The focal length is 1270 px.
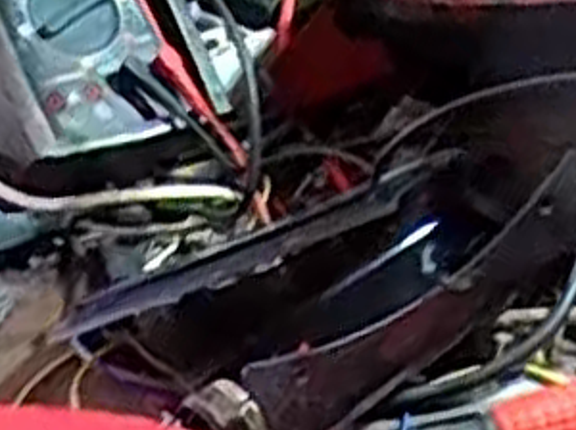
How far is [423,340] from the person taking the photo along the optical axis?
51.4 centimetres

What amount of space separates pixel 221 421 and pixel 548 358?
5.55 inches

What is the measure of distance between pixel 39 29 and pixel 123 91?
0.160 ft

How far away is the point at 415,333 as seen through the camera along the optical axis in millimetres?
516

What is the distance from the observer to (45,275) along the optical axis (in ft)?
1.917

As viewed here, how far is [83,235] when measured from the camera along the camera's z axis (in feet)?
1.940

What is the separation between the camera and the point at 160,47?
24.25 inches

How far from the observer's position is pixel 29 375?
1.702 ft

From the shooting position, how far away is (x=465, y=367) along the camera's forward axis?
479 mm

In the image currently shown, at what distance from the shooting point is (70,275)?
57.5 centimetres

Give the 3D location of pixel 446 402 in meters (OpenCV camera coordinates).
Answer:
(0.057, 0.068, 0.463)

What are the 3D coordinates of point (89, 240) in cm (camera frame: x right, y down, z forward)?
(-9.1, 1.1, 59.0)

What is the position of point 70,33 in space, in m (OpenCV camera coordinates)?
(-0.104, -0.087, 0.609)

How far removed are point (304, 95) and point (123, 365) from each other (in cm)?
20.9

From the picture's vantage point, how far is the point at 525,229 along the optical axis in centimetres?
47.6
